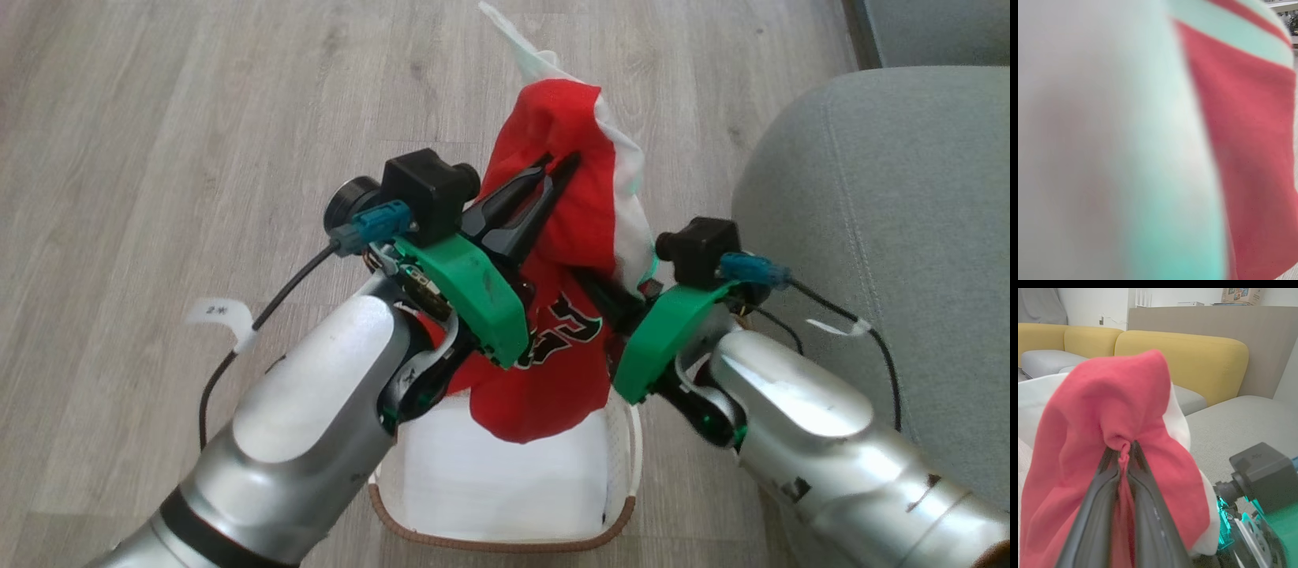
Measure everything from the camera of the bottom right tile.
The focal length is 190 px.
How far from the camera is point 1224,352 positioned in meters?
1.17

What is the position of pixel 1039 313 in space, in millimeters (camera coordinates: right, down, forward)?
(-1840, -1805, 2624)

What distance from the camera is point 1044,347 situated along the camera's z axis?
90.78 inches

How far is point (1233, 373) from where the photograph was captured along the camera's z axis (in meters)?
1.23

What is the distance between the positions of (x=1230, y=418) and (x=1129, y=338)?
49.41 inches

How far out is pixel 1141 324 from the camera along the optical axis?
6.165 ft

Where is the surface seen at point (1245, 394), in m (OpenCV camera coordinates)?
(0.582, -0.226, 1.361)

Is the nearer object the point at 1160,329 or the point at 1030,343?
the point at 1160,329

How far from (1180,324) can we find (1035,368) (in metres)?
1.53

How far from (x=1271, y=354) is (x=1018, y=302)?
3.35 m

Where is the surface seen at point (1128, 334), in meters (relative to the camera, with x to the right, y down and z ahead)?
(-0.266, -0.867, 1.697)

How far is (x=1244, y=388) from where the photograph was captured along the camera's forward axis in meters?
1.36

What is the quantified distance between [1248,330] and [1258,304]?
243 mm

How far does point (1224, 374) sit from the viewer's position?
3.961 ft

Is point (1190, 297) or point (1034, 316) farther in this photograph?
point (1034, 316)

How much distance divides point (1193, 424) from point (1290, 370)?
0.98 m

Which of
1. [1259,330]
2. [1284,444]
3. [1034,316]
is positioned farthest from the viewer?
[1034,316]

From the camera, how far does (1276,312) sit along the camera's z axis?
1.14 meters

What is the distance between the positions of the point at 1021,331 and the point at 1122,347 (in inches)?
59.40

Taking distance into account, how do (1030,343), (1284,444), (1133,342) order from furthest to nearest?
(1030,343)
(1133,342)
(1284,444)

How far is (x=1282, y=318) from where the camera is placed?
1.12 meters

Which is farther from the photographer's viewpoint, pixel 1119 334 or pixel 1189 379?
pixel 1119 334

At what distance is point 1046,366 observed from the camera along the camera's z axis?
64.56 inches
